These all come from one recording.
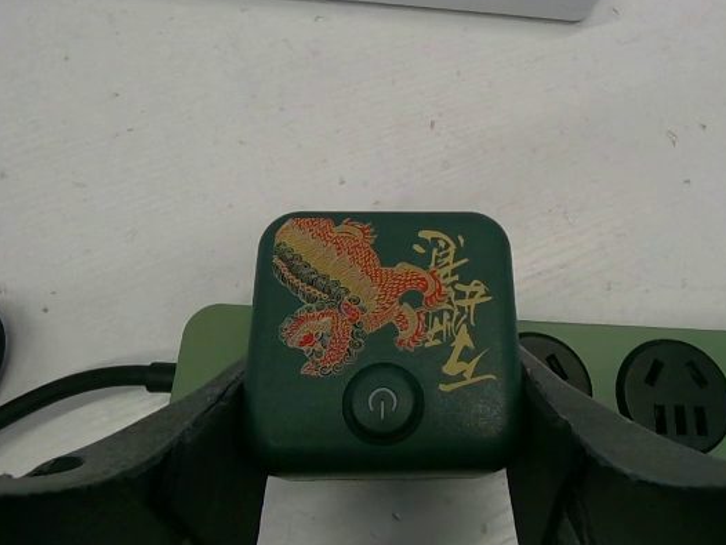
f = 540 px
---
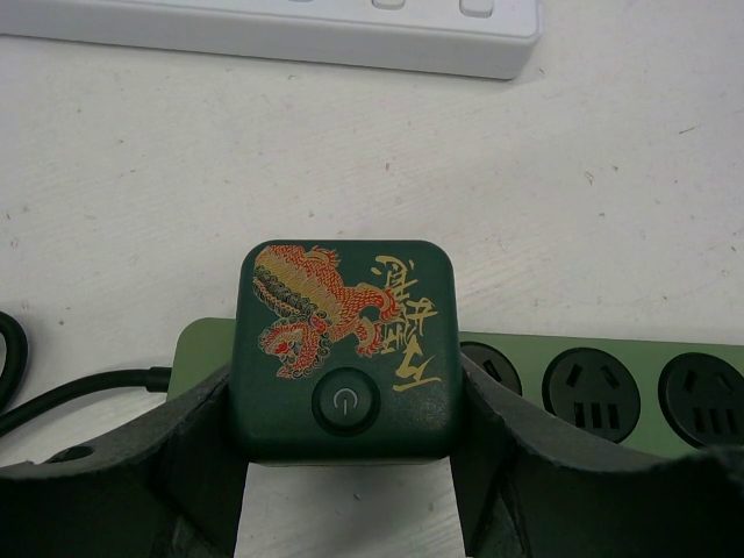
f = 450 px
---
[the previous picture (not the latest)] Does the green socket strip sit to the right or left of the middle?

Right

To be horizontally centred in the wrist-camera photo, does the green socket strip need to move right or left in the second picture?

Left

